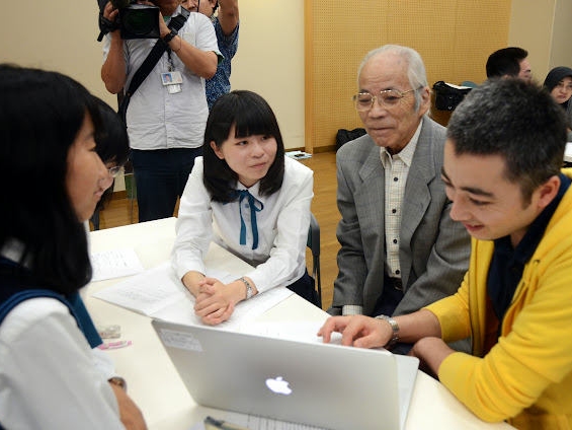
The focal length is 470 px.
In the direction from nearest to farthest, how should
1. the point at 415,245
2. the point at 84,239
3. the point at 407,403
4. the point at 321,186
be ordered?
the point at 84,239 → the point at 407,403 → the point at 415,245 → the point at 321,186

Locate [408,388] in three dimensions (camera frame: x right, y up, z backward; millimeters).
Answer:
(257, -363, -972)

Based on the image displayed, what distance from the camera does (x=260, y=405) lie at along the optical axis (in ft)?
2.99

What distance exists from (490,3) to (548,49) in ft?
4.13

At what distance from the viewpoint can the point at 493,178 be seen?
88 cm

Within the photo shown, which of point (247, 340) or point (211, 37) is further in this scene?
point (211, 37)

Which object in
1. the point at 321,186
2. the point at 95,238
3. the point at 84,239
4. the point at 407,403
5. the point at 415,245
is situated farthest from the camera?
the point at 321,186

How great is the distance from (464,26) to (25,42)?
6223 mm

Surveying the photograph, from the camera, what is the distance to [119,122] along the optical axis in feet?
5.05

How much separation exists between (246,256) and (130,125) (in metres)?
1.00

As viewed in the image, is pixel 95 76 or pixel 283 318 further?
pixel 95 76

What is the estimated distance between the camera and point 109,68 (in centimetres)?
216

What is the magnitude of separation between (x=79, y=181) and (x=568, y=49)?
8115 mm

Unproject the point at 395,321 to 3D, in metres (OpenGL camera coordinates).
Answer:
(0.29, -0.28, -1.24)

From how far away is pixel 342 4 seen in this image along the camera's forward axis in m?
6.26

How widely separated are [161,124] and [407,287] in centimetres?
141

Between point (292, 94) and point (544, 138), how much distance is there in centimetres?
570

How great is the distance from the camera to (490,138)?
2.83 feet

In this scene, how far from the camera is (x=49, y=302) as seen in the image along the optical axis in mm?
648

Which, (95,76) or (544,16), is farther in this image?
(544,16)

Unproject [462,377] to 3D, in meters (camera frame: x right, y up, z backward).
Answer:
(0.36, -0.33, -0.94)

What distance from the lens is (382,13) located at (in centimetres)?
663

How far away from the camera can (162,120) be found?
2306 millimetres
